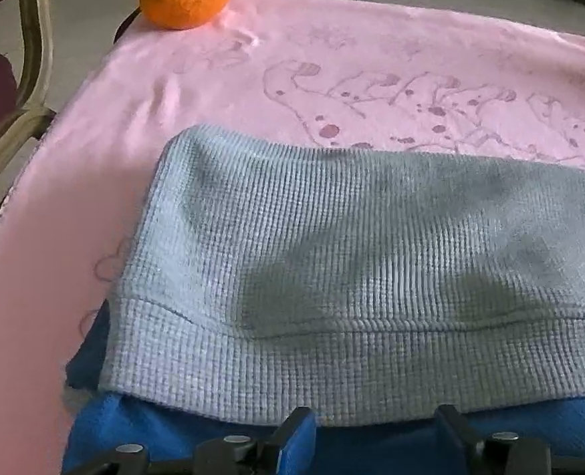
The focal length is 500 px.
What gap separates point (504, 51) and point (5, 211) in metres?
0.49

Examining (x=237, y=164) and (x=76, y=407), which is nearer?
(x=76, y=407)

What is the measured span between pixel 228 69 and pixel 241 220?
220 millimetres

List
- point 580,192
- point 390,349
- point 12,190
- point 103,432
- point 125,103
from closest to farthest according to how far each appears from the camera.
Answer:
point 103,432
point 390,349
point 580,192
point 12,190
point 125,103

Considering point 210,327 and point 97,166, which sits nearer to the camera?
point 210,327

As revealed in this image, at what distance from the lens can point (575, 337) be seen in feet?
0.62

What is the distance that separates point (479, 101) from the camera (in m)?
0.40

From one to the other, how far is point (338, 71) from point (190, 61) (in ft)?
0.44

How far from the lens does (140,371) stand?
0.18 metres

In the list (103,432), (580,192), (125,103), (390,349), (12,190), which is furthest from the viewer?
(125,103)

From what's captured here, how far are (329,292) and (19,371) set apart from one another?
0.16 m

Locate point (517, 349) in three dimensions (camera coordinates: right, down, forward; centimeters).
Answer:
(9.2, 4.5, 18.7)

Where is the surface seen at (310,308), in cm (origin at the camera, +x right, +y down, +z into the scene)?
(0.8, 3.1, 21.5)

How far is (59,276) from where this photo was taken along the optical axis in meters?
0.26

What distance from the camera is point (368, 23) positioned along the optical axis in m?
0.50

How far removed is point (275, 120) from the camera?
36.6 centimetres

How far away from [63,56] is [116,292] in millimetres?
1478

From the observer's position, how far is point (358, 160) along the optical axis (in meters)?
0.29

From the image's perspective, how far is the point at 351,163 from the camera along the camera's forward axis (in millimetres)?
284

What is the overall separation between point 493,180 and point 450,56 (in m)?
0.25

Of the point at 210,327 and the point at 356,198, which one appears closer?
the point at 210,327

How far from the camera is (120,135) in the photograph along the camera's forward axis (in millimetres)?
353

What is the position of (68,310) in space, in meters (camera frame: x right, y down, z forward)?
(-0.121, 0.035, 0.248)
